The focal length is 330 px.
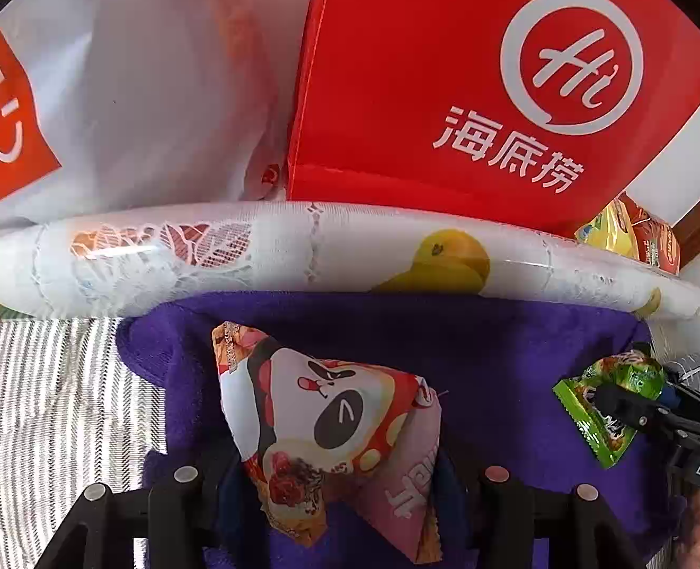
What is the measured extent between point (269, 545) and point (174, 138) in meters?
0.175

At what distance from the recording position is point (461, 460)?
0.074m

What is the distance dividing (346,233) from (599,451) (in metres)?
0.204

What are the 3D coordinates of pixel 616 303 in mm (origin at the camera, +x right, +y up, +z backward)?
(203, -6, -186)

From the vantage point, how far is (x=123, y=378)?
0.414 ft

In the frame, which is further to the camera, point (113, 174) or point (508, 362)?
point (508, 362)

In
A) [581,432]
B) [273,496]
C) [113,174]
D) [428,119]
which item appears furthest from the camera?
[581,432]

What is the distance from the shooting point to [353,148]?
0.148 m

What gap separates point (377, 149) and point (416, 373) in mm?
112

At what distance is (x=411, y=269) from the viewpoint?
0.431 feet

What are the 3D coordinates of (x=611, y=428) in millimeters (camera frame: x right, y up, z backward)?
(161, -79, -135)

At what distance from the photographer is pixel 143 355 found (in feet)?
0.397

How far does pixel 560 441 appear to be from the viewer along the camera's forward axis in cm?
15.9

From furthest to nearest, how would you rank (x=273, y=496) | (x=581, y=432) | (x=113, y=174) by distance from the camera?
1. (x=581, y=432)
2. (x=113, y=174)
3. (x=273, y=496)

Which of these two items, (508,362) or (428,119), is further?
(508,362)

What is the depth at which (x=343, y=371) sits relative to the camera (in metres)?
0.086

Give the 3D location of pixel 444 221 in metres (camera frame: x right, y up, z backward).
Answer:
(0.041, 0.028, -0.137)

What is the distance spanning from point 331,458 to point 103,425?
4.77 inches

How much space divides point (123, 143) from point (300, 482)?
131mm

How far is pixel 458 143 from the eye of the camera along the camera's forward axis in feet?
0.477

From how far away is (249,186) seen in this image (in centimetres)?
17.9

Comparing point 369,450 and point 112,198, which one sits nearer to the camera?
point 369,450
